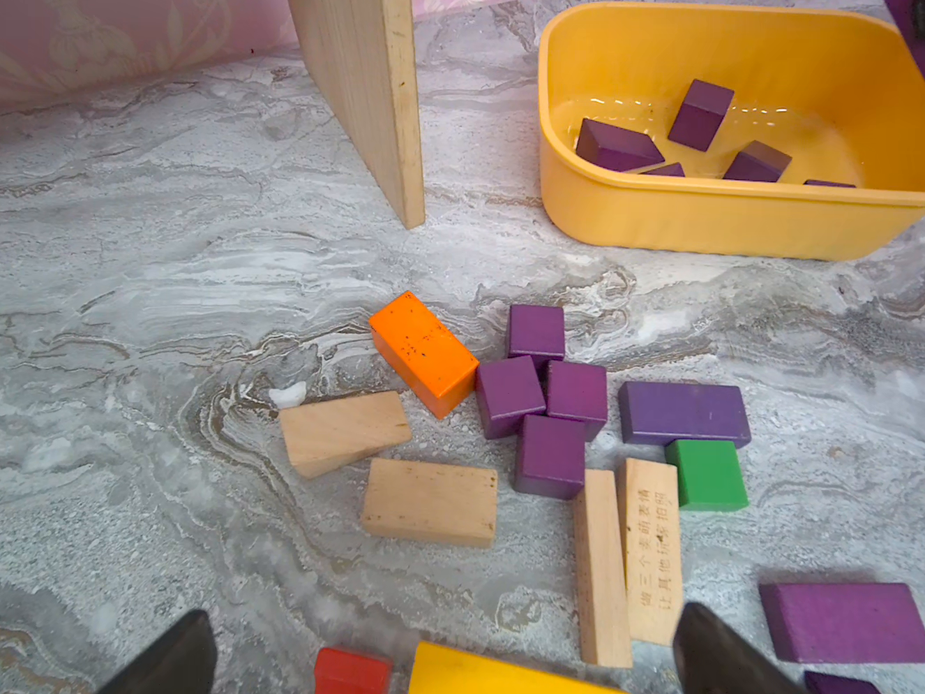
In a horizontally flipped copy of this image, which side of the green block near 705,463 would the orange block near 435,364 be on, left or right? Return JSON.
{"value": "right"}
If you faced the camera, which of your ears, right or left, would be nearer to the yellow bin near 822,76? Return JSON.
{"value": "left"}
